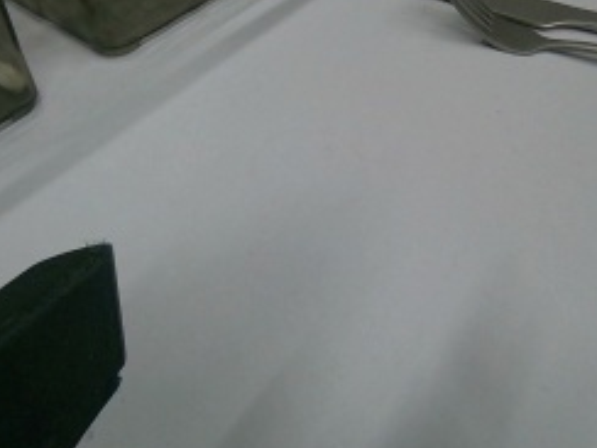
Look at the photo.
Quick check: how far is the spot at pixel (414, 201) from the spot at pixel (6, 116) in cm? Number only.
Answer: 14.2
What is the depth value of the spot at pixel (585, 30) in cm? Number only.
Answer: 24.4
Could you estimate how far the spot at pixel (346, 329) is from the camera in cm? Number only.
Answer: 14.8
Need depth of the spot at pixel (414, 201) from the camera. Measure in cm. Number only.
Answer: 17.7
